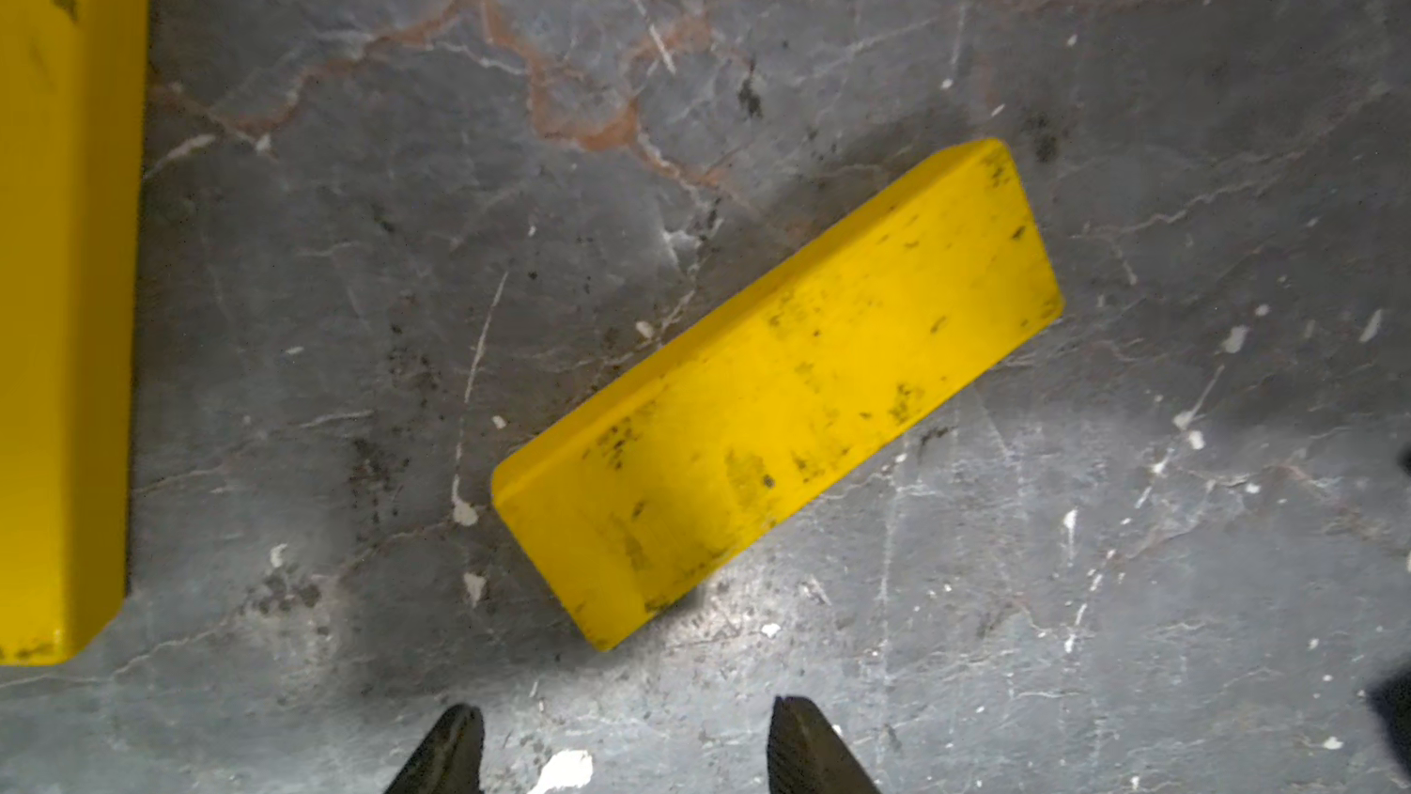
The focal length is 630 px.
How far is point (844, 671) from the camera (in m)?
0.122
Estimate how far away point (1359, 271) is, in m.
0.130
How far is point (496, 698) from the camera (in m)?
0.108
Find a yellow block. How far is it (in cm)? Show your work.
Pixel: (832, 354)
Opposite edges: (538, 568), (1029, 209)
Apparent span = sqrt((1029 - 538)**2 + (568 - 209)**2) = 608 px
Real span ~ 8.8 cm
Distance from the camera = focal length * real span / apparent span = 630 * 8.8 / 608 = 9.1 cm
